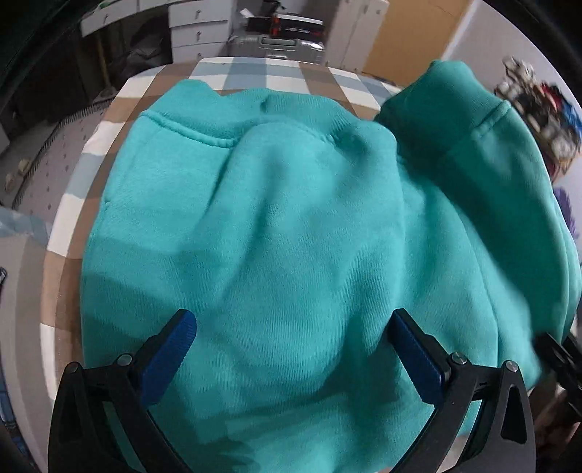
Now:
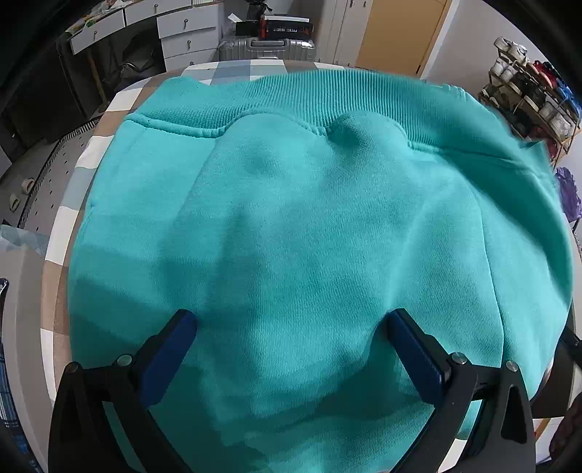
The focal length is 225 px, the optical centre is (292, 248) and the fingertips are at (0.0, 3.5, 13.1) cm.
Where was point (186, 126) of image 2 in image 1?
[202, 133]
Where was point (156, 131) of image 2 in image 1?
[171, 132]
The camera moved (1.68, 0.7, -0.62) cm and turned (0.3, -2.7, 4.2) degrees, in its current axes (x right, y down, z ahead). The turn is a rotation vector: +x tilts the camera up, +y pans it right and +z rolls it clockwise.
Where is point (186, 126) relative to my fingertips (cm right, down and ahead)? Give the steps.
In image 1: (202, 133)
Lens distortion: too large to triangulate
Depth by eye ≈ 15.5 cm
Right of the camera ≈ -8.9 cm
Down from the camera ≈ -10.4 cm
Offset = (right, down, depth) - fingertips = (-8.9, -10.4, 15.5) - (0.0, 3.5, 13.1) = (-8.9, -13.9, 2.4) cm
Would the fingertips close on that exact spot? no
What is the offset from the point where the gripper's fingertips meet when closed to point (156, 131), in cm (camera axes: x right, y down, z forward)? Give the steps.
In image 1: (171, 132)
Lens distortion: too large to triangulate
Depth by eye ≈ 21.2 cm
Right of the camera ≈ -16.7 cm
Down from the camera ≈ -14.5 cm
Offset = (right, down, depth) - fingertips = (-16.7, -14.5, 21.2) - (0.0, 3.5, 13.1) = (-16.7, -18.0, 8.1) cm
Would the fingertips close on that exact spot? no
